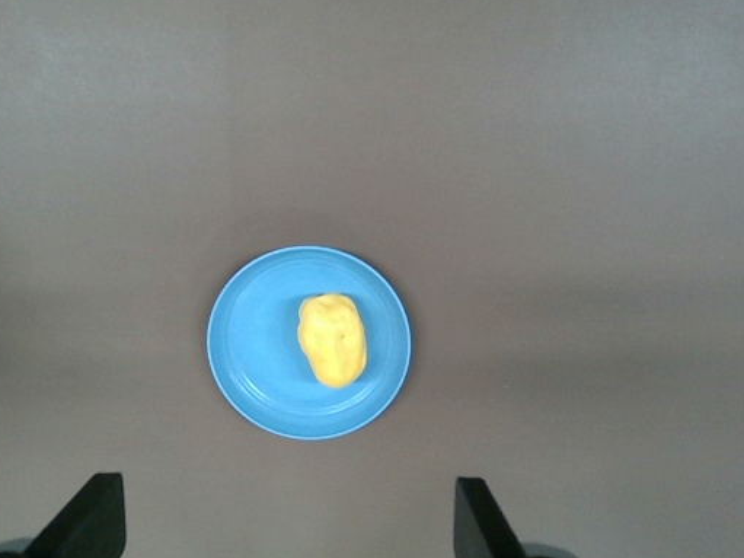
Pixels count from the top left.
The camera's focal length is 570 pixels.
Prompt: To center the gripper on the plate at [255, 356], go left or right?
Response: Left

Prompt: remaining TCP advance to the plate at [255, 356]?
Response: 39.9 cm

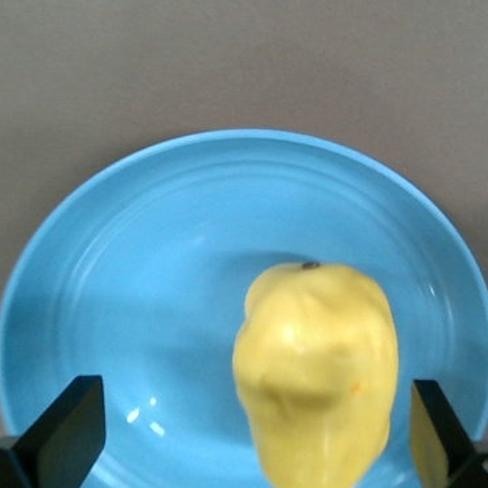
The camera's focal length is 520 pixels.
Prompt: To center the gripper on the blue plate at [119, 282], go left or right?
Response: Left

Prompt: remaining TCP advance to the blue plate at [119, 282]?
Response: 5.0 cm

